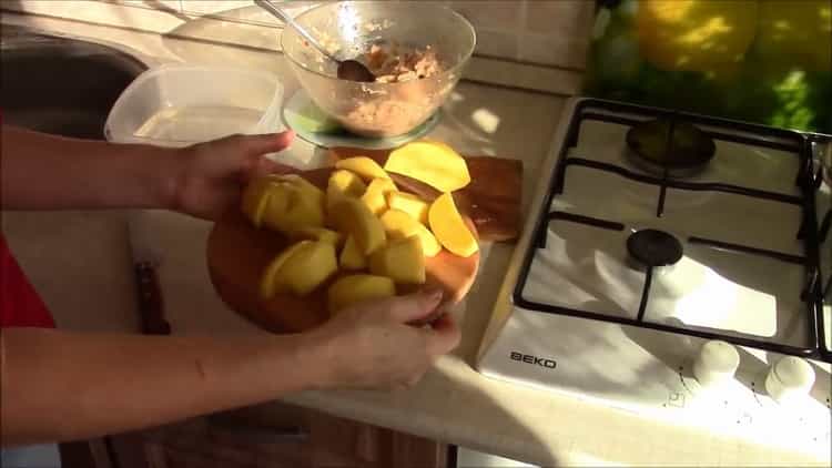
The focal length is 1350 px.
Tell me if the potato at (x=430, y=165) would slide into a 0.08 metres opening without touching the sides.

yes

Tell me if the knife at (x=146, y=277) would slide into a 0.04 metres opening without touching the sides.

yes

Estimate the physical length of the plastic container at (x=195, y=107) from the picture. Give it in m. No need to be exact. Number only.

0.2

